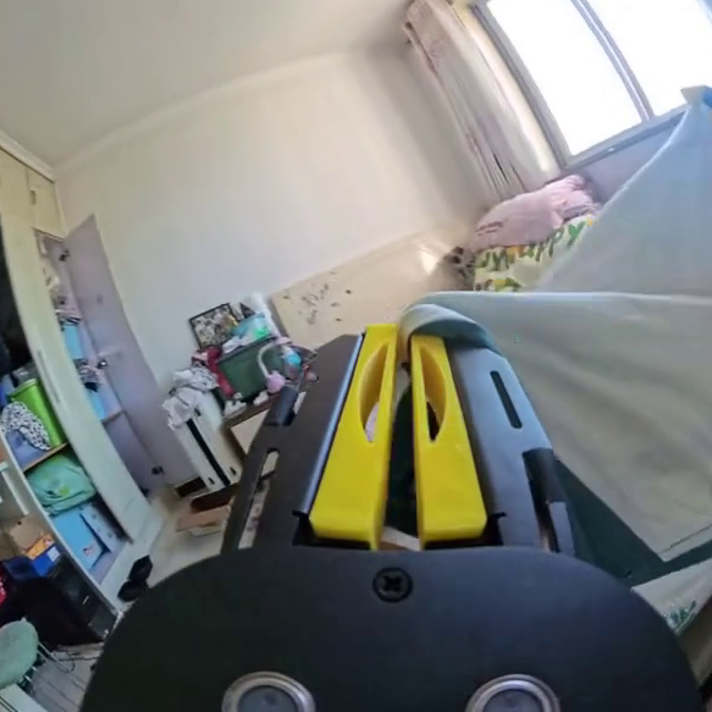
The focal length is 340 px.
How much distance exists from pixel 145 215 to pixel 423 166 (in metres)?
2.201

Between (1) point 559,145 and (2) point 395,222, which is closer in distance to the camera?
(1) point 559,145

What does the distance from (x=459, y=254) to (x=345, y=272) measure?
34.23 inches

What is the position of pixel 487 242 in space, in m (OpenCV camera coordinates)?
(0.845, -0.727, 2.008)

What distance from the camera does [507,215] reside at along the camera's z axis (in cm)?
180.0

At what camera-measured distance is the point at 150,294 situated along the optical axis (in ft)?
7.188

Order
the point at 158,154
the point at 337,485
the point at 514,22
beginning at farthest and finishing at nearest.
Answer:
the point at 158,154 > the point at 514,22 > the point at 337,485

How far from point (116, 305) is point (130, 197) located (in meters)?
0.790

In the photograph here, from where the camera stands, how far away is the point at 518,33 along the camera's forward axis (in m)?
1.492

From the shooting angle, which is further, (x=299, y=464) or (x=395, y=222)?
(x=395, y=222)

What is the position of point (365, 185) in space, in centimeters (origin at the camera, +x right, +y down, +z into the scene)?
(5.0, -131.3, 242.9)

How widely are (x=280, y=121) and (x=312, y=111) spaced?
27.1cm

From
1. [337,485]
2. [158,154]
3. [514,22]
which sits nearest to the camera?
[337,485]

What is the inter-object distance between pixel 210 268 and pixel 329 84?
1.779 m

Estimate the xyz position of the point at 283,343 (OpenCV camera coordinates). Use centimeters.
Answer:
(-47.3, -7.5, 222.3)

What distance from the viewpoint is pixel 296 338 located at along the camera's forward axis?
238.1 centimetres

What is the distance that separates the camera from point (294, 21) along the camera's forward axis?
168.3cm

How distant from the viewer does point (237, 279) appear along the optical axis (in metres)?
2.322

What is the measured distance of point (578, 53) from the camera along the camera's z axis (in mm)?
1229

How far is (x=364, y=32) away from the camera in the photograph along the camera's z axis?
80.93 inches

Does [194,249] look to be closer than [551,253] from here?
No

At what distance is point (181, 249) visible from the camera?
7.246 ft
